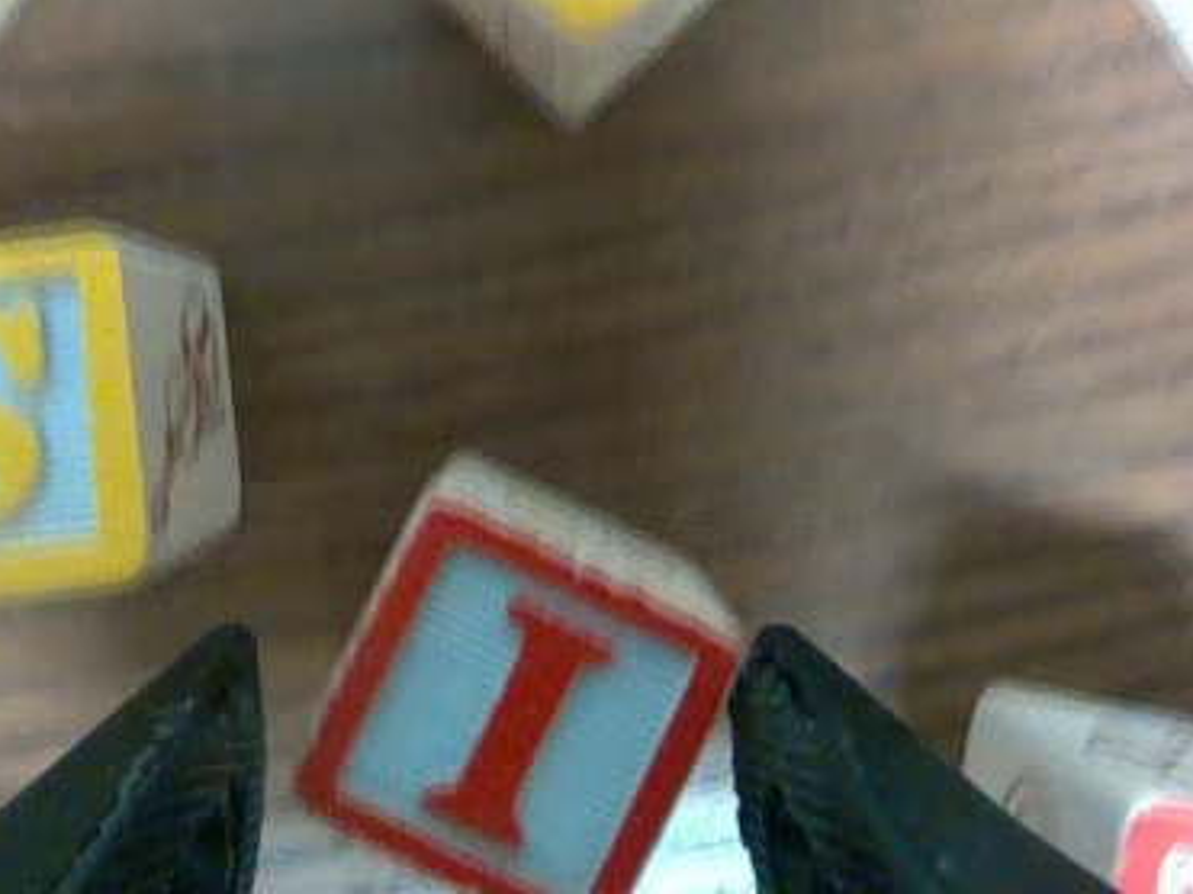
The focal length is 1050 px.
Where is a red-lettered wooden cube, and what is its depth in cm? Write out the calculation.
Location: (541, 657)
Edge pixels: (364, 620), (686, 775)
Size in the image = sqrt((686 - 364)^2 + (775 - 620)^2) = 357 px
True size ≈ 2.9 cm
Depth = focal length * true size / size in the image = 1050 * 2.9 / 357 = 8.5 cm
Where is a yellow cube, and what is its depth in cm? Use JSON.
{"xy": [8, 358], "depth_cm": 8.9}
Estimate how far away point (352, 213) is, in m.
0.12
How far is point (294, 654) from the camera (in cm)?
11.6
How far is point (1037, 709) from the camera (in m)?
0.11
